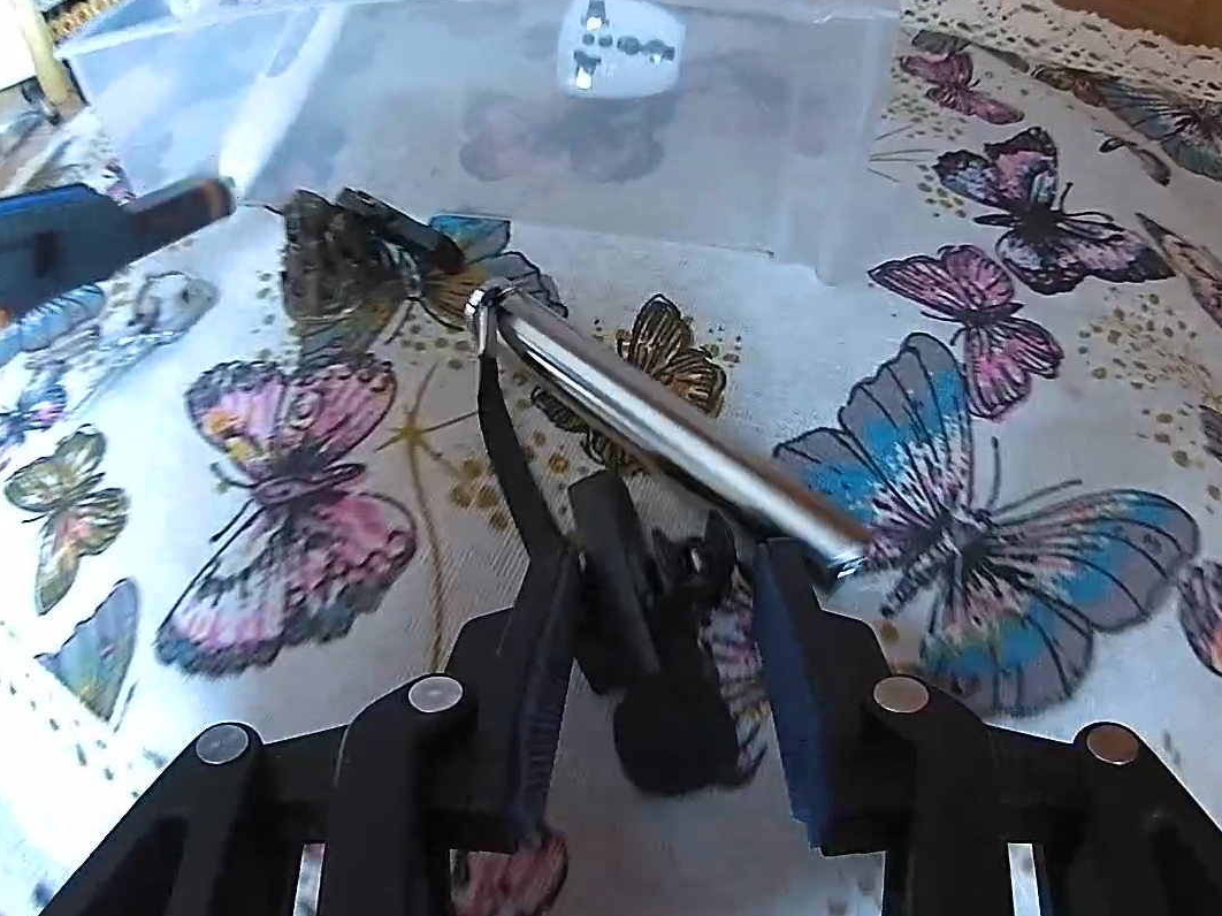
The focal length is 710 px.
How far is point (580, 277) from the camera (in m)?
0.180
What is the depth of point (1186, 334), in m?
0.167
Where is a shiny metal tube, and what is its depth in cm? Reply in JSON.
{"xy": [586, 376], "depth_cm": 14.7}
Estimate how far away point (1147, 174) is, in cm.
21.0
